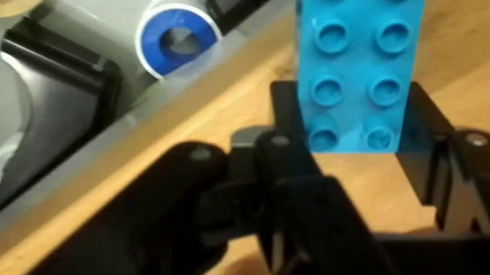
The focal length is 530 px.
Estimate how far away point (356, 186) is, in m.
0.206
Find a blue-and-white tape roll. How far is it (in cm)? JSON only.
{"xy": [154, 42], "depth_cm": 31.3}
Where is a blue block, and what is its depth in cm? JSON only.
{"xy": [361, 33], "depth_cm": 14.5}
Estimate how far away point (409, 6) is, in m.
0.142
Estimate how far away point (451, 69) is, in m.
0.181
